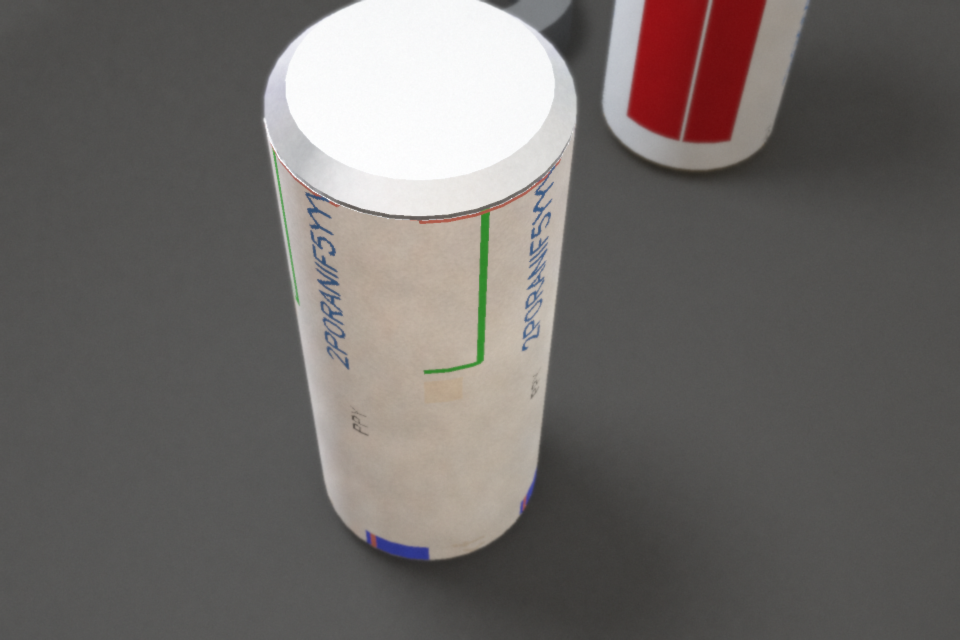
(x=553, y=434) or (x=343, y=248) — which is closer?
(x=343, y=248)

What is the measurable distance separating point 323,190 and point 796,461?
0.17 meters

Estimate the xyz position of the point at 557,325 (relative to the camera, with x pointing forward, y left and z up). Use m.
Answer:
(0.347, -0.021, -0.002)

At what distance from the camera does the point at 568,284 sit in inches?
13.99

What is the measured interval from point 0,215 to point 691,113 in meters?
0.20

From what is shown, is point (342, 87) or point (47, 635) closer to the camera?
point (342, 87)

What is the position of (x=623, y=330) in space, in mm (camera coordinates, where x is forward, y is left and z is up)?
(346, -39, -3)

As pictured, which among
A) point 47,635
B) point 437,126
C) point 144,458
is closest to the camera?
point 437,126

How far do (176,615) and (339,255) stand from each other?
12.5 cm

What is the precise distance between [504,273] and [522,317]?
0.02 m

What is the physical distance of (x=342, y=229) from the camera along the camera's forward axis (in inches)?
8.10

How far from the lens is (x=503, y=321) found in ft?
0.75

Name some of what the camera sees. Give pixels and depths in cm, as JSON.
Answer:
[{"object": "can", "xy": [424, 259], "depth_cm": 20.7}]

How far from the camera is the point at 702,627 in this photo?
296 millimetres

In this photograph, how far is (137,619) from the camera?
0.29 m

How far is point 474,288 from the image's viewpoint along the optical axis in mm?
216

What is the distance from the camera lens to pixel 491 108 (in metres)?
0.21

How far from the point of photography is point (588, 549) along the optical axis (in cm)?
30.7
